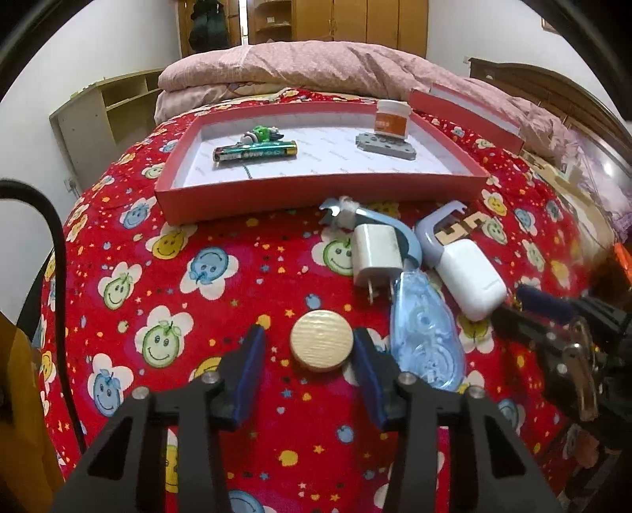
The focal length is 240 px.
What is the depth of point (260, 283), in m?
0.140
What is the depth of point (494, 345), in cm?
11.7
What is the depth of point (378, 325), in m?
0.127
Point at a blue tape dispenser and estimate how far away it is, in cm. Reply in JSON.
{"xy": [425, 339], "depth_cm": 11.0}
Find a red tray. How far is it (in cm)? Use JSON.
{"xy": [316, 195], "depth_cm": 15.7}
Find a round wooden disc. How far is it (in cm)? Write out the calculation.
Location: (321, 345)
Edge pixels: (321, 309), (321, 372)
Size in pixels = 372 - 309 = 63 px
Real size ~ 3.1 cm
Distance = focal length * real size / size in pixels = 240 * 3.1 / 63 = 11.8 cm
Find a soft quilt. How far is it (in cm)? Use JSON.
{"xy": [221, 300], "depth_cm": 13.4}
